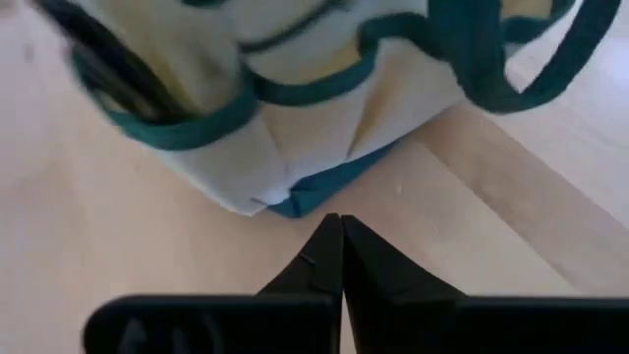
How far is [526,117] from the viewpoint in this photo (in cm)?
19.8

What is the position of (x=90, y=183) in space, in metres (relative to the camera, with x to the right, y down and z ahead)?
(-0.130, 0.005, 0.187)

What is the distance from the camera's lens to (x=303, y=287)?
0.060m

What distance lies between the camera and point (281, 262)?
0.159 meters

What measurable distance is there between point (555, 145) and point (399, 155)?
0.092 meters

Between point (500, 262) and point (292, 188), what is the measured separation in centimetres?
10.7

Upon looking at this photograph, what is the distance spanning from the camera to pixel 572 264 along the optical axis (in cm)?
15.2

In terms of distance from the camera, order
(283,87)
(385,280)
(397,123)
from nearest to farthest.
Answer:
(385,280) → (283,87) → (397,123)

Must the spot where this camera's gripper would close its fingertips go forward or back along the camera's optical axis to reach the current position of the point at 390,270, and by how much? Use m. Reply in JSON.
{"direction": "back", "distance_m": 0.041}

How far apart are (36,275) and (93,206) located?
4.1cm

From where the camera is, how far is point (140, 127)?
8.0 centimetres

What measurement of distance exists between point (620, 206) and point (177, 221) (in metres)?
0.233

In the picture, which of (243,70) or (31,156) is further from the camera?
(31,156)

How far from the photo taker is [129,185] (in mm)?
185

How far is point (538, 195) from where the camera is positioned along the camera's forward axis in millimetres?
171

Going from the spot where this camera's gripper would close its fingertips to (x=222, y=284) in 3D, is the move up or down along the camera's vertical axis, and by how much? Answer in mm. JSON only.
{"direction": "down", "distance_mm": 34}

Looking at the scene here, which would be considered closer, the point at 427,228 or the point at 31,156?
the point at 427,228

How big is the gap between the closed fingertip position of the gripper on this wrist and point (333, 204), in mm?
65

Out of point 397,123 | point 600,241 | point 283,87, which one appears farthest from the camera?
point 600,241

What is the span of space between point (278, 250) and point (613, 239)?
0.544 ft

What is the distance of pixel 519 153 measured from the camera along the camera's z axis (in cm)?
18.5

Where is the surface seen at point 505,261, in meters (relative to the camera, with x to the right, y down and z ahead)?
(0.094, 0.042, 0.154)

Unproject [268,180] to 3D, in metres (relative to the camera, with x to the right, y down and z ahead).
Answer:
(-0.017, 0.002, 0.128)

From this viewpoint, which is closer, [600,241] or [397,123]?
[397,123]

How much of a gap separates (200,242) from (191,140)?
0.096 metres

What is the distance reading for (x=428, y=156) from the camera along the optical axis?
0.611ft

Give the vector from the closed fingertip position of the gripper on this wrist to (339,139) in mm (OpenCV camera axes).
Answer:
(0, -32, 14)
